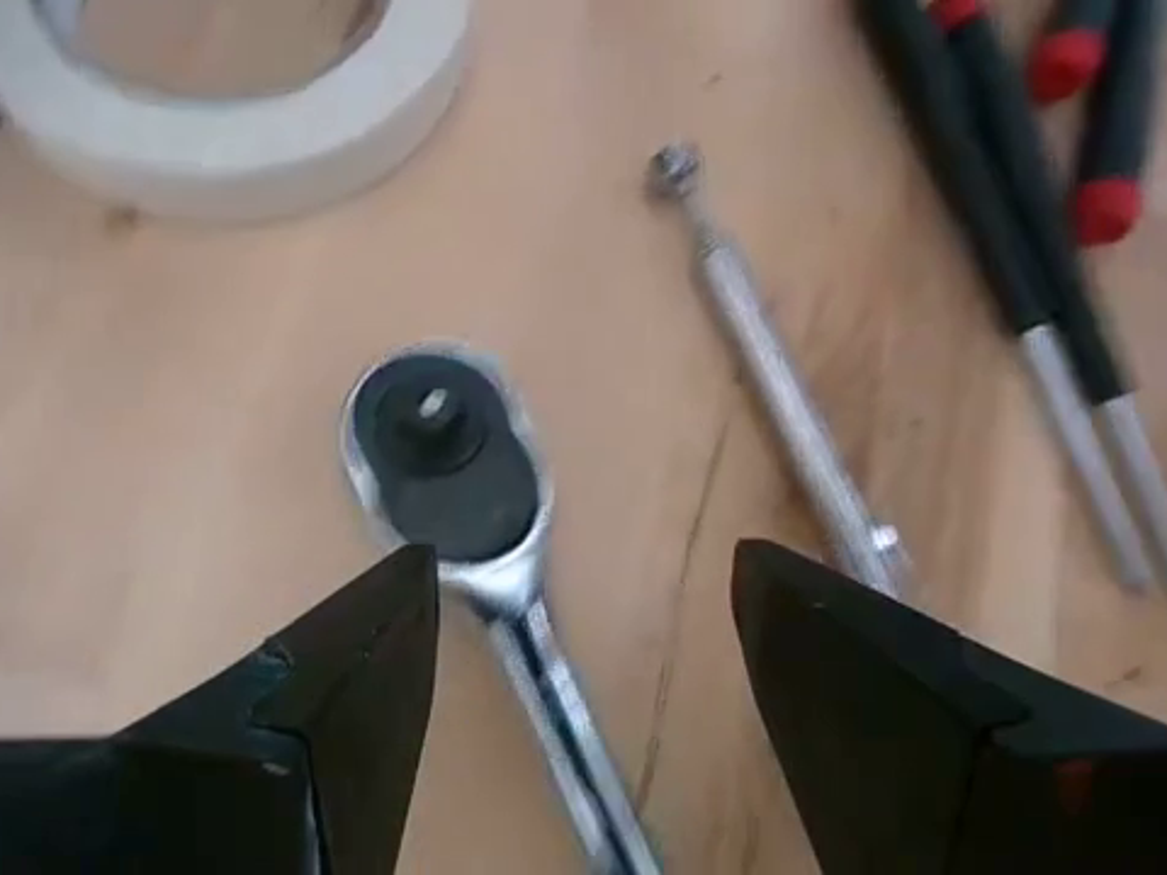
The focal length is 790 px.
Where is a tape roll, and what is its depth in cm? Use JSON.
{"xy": [246, 159], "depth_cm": 16.3}
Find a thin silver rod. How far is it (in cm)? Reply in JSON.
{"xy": [1122, 416], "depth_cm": 17.5}
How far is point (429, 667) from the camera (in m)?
0.10
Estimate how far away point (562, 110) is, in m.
0.19
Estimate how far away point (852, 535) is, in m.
0.16
